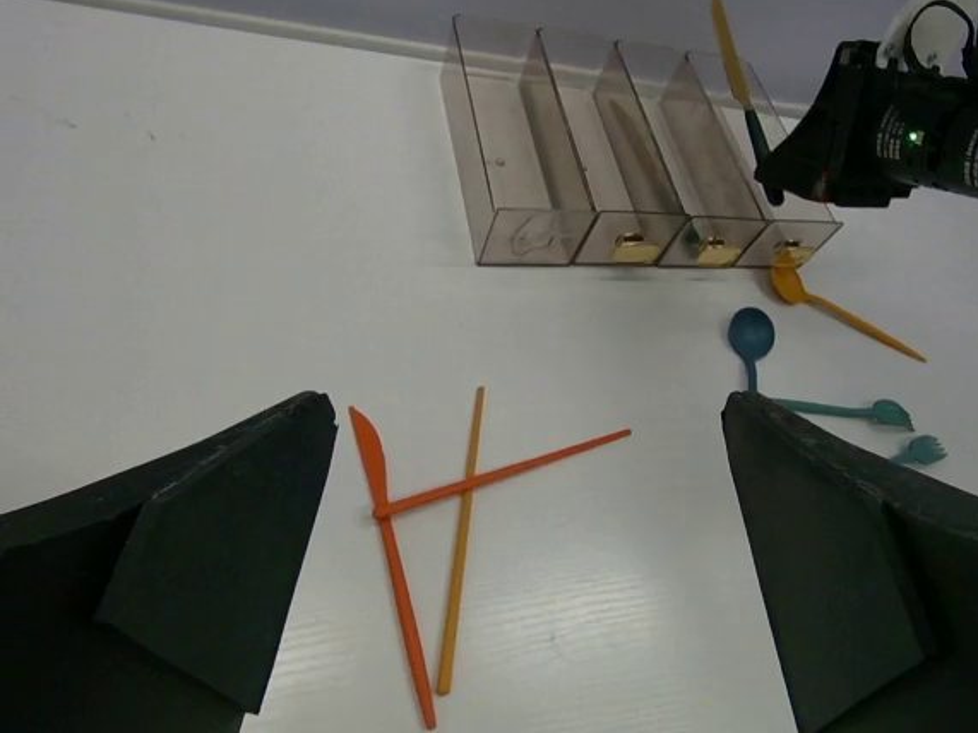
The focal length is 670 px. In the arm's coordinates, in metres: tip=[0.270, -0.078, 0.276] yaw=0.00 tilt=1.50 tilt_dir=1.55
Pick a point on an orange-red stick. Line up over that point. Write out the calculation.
Orange-red stick: at (382, 509)
Spot straight below the gripper: (392, 634)
Gap right in the picture ≈ -0.014 m
Gap up in the picture ≈ 0.065 m
Picture right, in the arm's axes = (cos(yaw), sin(yaw)) = (cos(0.00), sin(0.00)) = (1.000, 0.000)
Picture up, in the arm's axes = (-sin(yaw), cos(yaw)) = (0.000, 1.000)
Move = gap right · picture right + gap up · picture up = -0.014 · (1.000, 0.000) + 0.065 · (0.000, 1.000) = (-0.014, 0.065) m
New position = tip + move = (0.270, -0.078) + (-0.014, 0.065) = (0.256, -0.013) m
Distance to move = √((-0.014)² + 0.065²) = 0.066 m
Lined up to begin with (within 0.02 m)? 0.066 ≥ 0.02, so no
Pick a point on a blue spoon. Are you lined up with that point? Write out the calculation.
Blue spoon: at (751, 334)
Spot straight below the gripper: (392, 634)
Gap right in the picture ≈ 0.258 m
Gap up in the picture ≈ 0.238 m
Picture right, in the arm's axes = (cos(yaw), sin(yaw)) = (cos(0.00), sin(0.00)) = (1.000, 0.000)
Picture up, in the arm's axes = (-sin(yaw), cos(yaw)) = (0.000, 1.000)
Move = gap right · picture right + gap up · picture up = 0.258 · (1.000, 0.000) + 0.238 · (0.000, 1.000) = (0.258, 0.238) m
New position = tip + move = (0.270, -0.078) + (0.258, 0.238) = (0.528, 0.160) m
Distance to move = √(0.258² + 0.238²) = 0.351 m
Lined up (within 0.02 m)? 0.351 ≥ 0.02, so no
